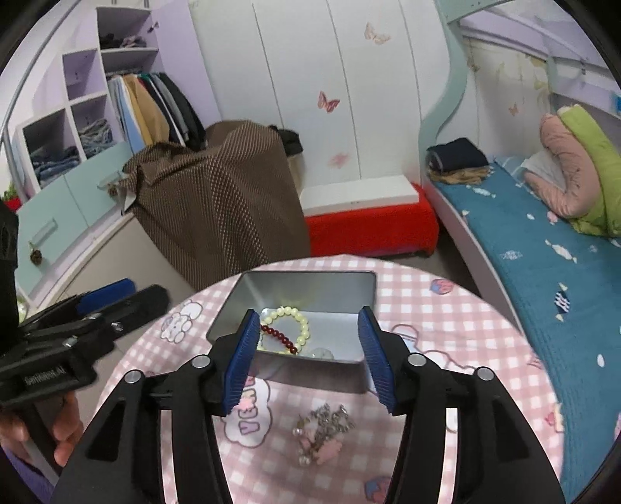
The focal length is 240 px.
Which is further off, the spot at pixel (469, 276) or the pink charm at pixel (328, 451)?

The spot at pixel (469, 276).

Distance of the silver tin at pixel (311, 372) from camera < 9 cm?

No.

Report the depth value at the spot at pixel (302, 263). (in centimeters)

36.2 cm.

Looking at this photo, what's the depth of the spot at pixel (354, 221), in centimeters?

118.5 cm.

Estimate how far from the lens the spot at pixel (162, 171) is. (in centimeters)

70.6 cm.

